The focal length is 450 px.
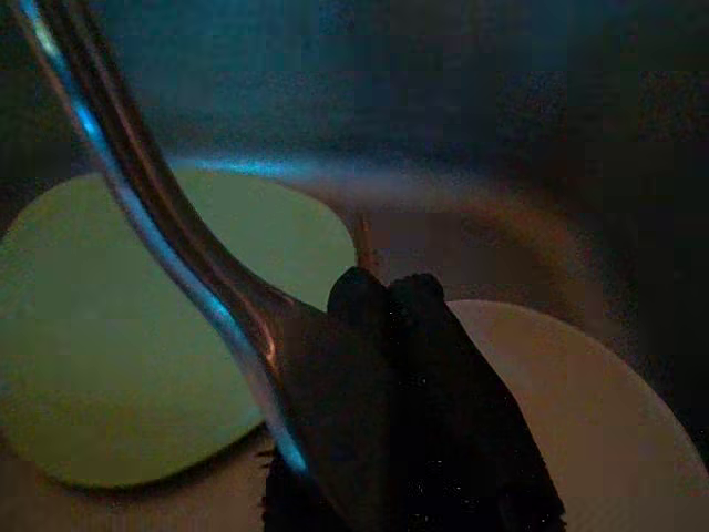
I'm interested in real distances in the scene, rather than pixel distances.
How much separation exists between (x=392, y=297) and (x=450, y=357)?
21 mm

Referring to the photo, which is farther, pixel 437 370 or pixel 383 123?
pixel 383 123

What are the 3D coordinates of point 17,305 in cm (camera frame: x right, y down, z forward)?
(-20.2, 3.0, 25.9)

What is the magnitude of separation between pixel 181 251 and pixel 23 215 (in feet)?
0.985

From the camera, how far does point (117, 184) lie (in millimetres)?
63

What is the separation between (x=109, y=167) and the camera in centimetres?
6.2

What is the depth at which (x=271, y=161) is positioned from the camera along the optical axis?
1.079 ft

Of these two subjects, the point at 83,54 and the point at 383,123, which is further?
the point at 383,123

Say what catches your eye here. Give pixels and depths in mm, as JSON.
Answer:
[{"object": "metal spoon", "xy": [166, 234], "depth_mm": 64}]

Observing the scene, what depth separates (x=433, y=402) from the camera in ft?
0.200

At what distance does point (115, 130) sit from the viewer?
61mm

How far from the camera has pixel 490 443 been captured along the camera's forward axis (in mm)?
56

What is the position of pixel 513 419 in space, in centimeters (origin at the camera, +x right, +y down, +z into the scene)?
(2.2, 2.3, 6.1)

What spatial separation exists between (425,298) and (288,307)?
28 millimetres

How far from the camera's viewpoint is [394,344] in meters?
0.072

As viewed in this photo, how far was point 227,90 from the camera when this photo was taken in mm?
296
